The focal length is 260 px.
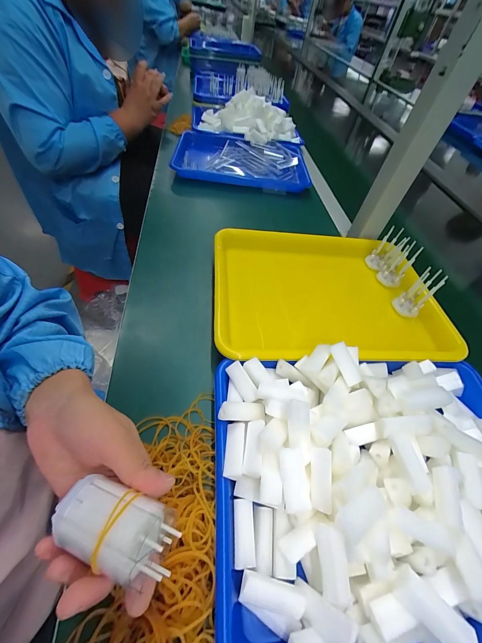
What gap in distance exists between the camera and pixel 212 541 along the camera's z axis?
20.9 cm

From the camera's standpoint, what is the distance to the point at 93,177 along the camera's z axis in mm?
806

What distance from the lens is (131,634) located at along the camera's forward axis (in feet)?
0.602

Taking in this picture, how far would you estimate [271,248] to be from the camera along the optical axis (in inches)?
18.65

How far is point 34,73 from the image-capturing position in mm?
608

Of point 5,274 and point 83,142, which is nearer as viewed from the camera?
point 5,274

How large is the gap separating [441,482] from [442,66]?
47.1 centimetres

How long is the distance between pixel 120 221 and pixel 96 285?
17.87 inches

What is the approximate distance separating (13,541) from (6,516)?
26 millimetres

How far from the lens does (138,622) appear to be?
187mm

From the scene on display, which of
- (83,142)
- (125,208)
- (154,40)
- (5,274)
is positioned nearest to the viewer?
(5,274)

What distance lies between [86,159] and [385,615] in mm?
1037

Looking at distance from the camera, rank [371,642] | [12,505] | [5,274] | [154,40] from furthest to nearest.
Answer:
[154,40]
[5,274]
[12,505]
[371,642]

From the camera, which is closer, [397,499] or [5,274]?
[397,499]

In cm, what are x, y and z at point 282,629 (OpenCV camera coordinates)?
(3.0, 22.5, 19.2)

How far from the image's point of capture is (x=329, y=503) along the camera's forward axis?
8.34 inches

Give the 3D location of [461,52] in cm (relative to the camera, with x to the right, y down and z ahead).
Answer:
(26.3, -32.1, 31.4)

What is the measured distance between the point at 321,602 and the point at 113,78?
3.648 ft

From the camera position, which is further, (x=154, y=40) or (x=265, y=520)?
(x=154, y=40)

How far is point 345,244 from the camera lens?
479mm

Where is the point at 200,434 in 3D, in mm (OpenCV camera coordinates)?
(-43, 119, 276)

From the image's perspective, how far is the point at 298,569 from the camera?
8.41 inches

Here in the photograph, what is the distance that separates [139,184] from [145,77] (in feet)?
0.920
